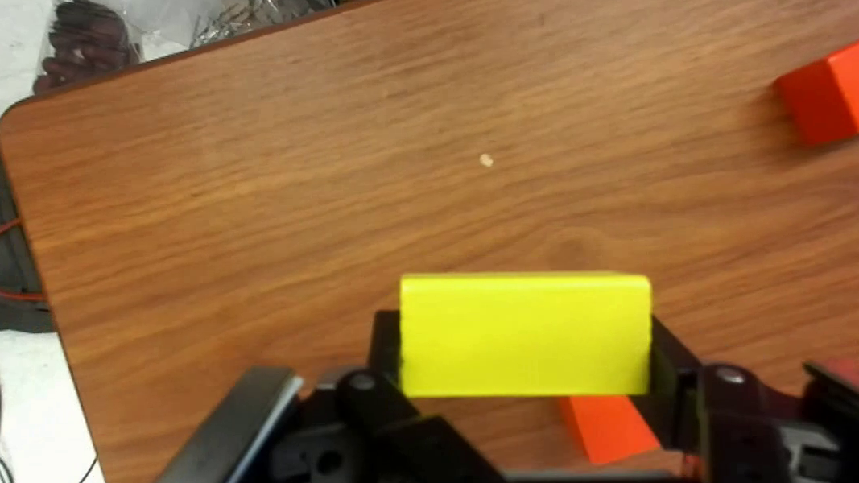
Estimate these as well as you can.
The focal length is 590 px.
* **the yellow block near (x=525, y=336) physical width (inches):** 1.2
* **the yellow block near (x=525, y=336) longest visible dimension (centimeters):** 6.1
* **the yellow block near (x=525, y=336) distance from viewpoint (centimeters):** 14.1
